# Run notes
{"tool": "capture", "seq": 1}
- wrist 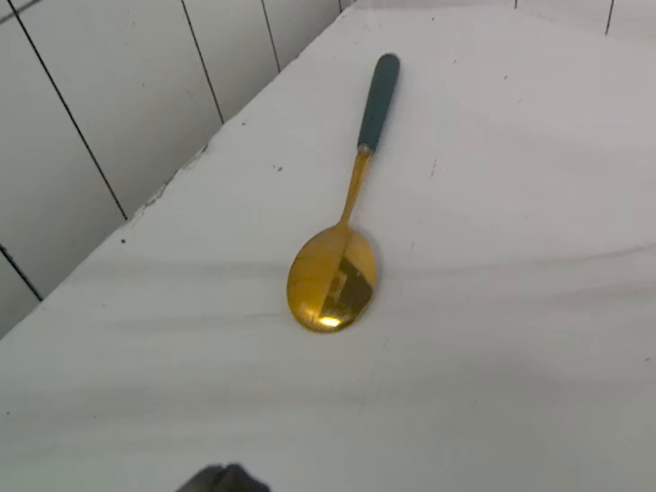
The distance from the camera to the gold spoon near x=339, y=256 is 11.9 in.
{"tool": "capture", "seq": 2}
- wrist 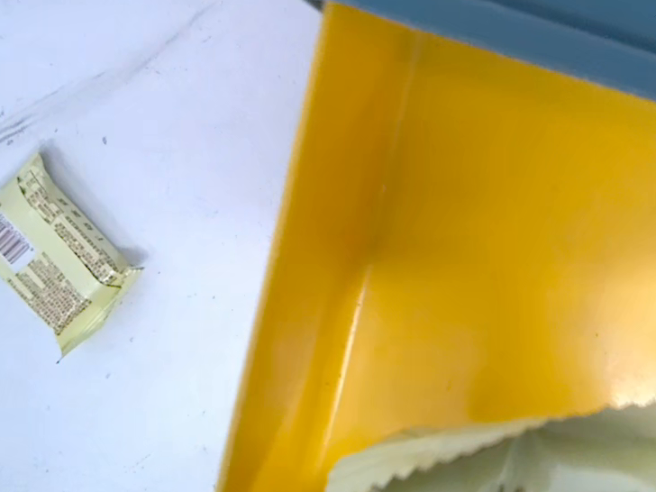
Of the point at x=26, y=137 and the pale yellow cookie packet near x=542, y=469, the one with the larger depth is the point at x=26, y=137.
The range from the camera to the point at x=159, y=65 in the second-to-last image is 15.6 in.
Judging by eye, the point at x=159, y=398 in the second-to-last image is 11.2 in from the camera.
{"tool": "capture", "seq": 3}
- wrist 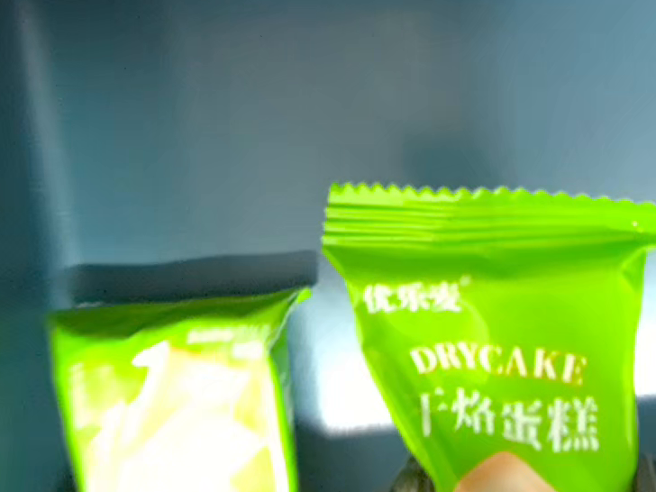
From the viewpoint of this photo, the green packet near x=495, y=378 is 3.4 in away.
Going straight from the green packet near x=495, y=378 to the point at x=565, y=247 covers 0.8 in.
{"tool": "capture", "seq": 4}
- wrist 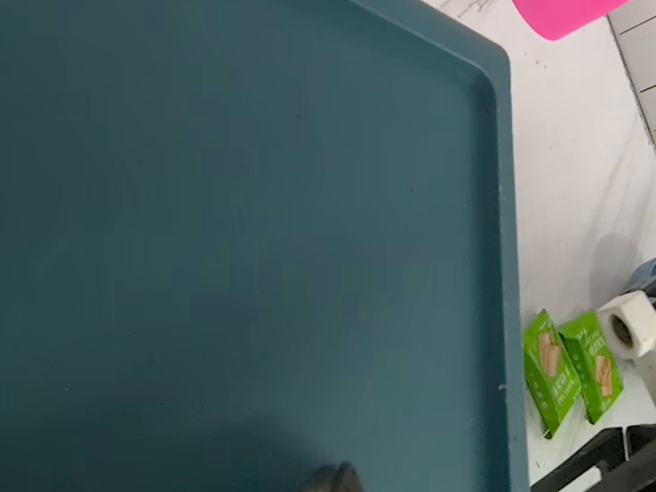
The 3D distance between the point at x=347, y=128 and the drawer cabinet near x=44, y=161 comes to 2.0 in.
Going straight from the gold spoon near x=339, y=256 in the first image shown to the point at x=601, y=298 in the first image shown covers 5.0 in.
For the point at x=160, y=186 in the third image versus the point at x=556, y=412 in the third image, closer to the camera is the point at x=556, y=412 in the third image.
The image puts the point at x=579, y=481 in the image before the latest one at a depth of 3.3 in.
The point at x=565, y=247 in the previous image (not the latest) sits 3.2 in from the camera.
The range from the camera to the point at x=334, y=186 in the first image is 13.2 in.
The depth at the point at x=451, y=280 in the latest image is 5.3 in.
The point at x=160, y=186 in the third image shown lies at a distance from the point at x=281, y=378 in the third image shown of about 2.0 in.
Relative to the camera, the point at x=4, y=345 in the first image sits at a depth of 12.3 in.
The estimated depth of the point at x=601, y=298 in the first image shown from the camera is 10.7 in.
